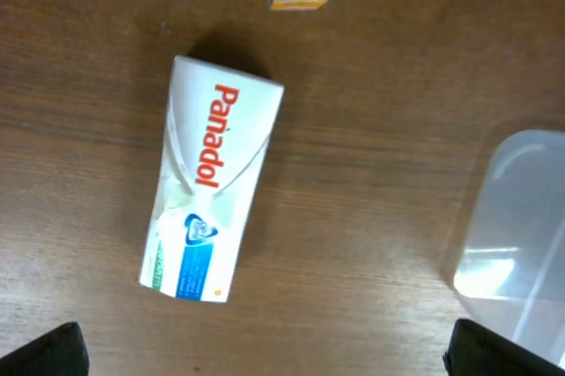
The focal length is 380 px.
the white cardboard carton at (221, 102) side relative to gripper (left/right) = left
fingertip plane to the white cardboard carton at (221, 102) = 4.0 in
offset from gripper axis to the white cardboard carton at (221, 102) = 0.9 in left and 1.6 in up
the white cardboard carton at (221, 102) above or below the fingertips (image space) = above
